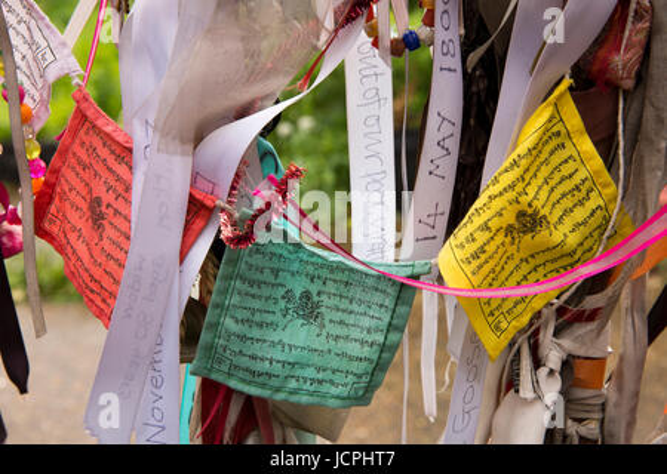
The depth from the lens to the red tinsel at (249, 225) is 761mm.
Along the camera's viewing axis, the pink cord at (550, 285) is 736mm out.
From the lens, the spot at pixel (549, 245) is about 756mm away.
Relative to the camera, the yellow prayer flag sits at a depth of 754mm.
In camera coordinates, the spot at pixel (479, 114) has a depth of 820mm.
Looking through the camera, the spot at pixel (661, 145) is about 756mm away.
